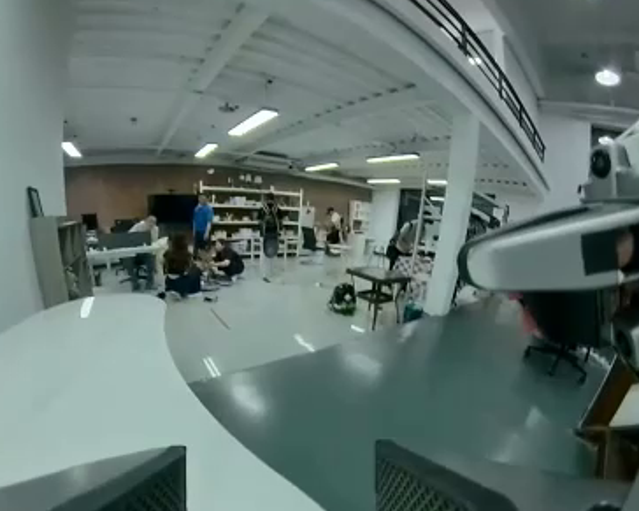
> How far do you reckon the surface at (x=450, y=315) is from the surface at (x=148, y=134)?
~19 feet.
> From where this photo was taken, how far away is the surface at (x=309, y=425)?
~4 feet.
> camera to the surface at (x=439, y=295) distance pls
~11 feet.
